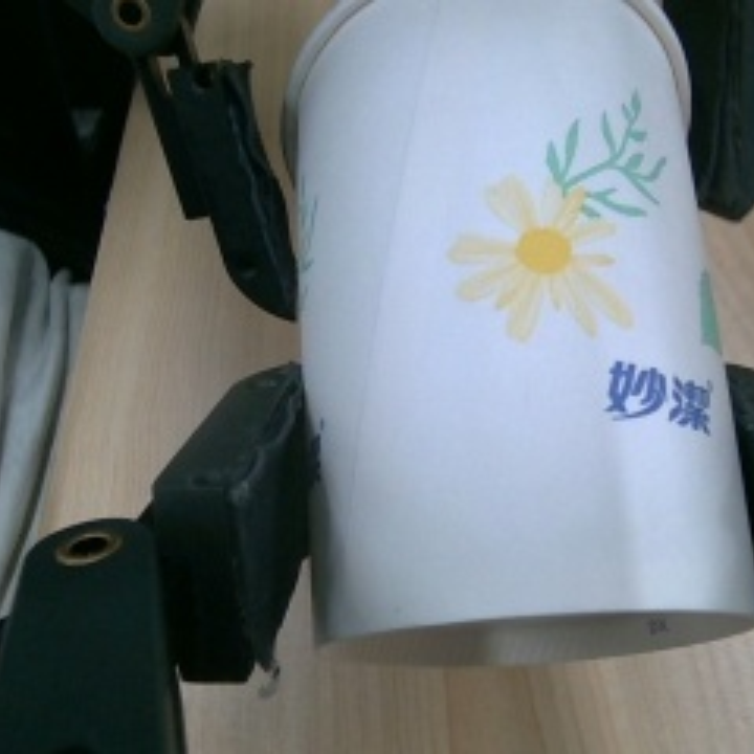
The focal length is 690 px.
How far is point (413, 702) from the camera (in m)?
0.164
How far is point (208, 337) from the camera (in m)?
0.233
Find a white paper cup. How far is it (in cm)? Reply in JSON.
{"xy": [532, 523], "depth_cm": 6.5}
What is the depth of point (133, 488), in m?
0.205
